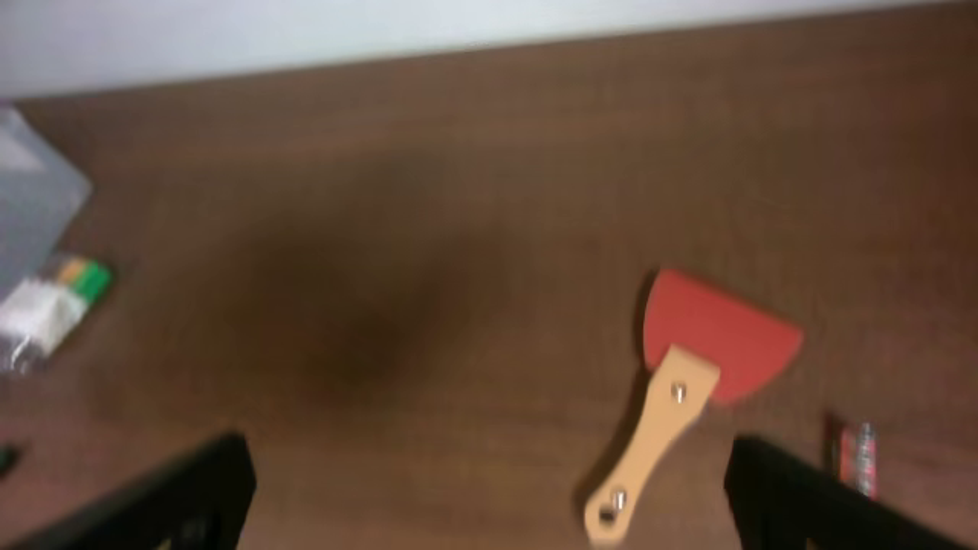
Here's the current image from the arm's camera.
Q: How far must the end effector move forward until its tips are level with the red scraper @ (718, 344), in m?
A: 0.206 m forward.
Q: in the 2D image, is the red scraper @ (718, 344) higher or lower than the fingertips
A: The red scraper @ (718, 344) is higher in the 2D image.
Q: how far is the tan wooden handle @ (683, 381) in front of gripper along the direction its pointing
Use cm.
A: 18.8 cm.
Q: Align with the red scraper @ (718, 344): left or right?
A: Right, that's it.
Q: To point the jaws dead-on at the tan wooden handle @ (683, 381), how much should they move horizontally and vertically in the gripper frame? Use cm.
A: Shift 12.6 cm to the right and 12.2 cm down.
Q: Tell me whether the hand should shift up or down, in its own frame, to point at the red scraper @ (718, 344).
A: In the gripper's frame, pointing straight at the red scraper @ (718, 344) requires the gripper to move down.
